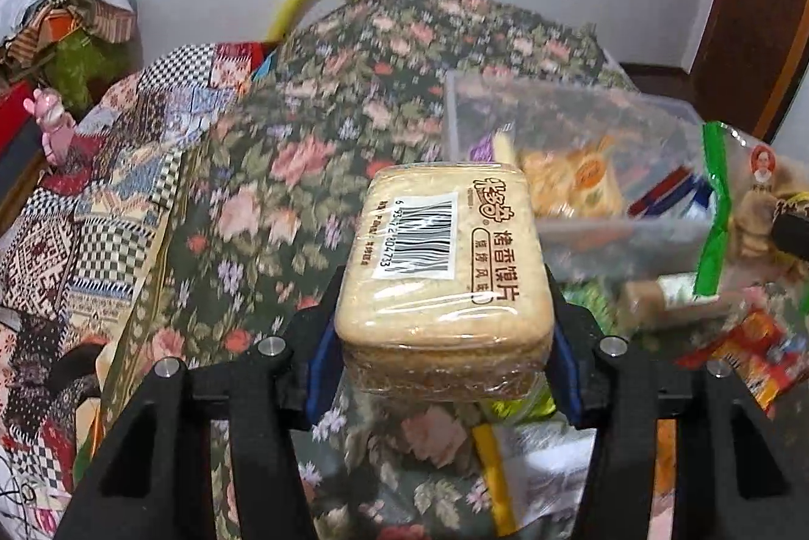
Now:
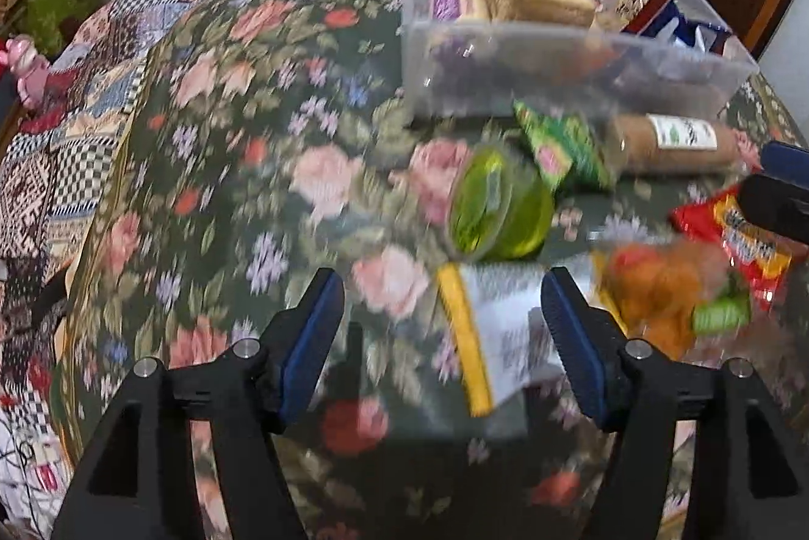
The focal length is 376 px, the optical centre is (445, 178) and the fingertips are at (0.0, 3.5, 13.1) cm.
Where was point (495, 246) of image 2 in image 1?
[523, 417]
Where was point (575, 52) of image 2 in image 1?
[600, 231]
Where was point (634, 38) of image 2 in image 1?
[653, 220]
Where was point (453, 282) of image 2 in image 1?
[487, 440]
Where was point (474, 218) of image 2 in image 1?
[506, 398]
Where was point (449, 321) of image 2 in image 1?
[483, 469]
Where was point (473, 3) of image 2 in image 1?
[509, 168]
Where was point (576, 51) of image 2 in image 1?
[601, 230]
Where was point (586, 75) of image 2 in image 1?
[608, 241]
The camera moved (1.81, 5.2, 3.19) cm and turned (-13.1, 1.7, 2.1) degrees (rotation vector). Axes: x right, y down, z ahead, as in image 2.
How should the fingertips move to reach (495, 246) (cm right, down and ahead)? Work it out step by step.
In image 1: (523, 417)
Lens distortion: too large to triangulate
Estimated depth ≈ 16.1 cm
Right of the camera = (x - centre x) * depth / focal length = (495 - 445) * 16.1 / 376 = 2.1 cm
Down from the camera = (y - centre y) * depth / focal length = (246 - 178) * 16.1 / 376 = 2.9 cm
From the fingertips = (right, down, depth) - fingertips = (2.1, 2.9, 16.1) - (0.0, 3.5, 13.1) = (2.1, -0.6, 3.0) cm
Is that point where the fingertips would close? no
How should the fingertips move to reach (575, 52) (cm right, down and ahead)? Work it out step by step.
In image 1: (600, 231)
Lens distortion: too large to triangulate
Estimated depth ≈ 18.8 cm
Right of the camera ≈ 7.1 cm
Down from the camera ≈ -6.8 cm
From the fingertips = (right, down, depth) - fingertips = (7.1, -6.8, 18.8) - (0.0, 3.5, 13.1) = (7.1, -10.3, 5.7) cm
Is that point where the fingertips would close? no
